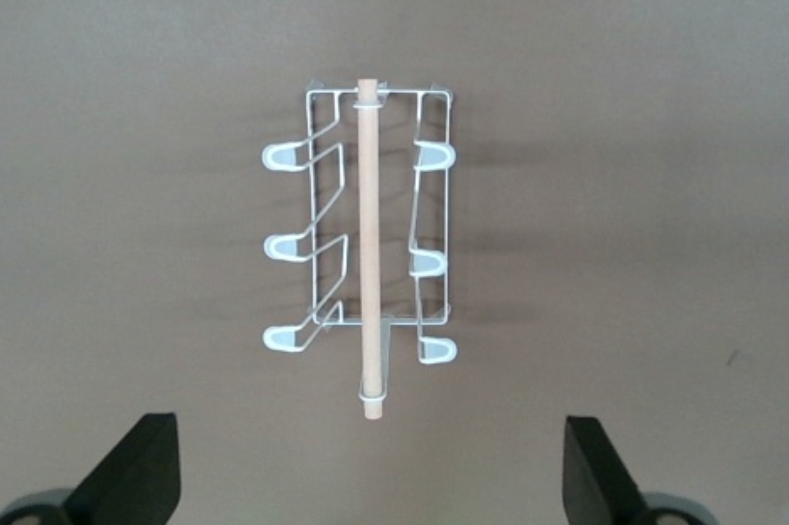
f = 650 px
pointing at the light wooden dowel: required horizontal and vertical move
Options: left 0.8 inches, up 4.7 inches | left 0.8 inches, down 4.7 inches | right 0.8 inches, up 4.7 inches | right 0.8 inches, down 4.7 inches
left 0.8 inches, up 4.7 inches
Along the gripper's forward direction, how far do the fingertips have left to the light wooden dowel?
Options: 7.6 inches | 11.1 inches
11.1 inches
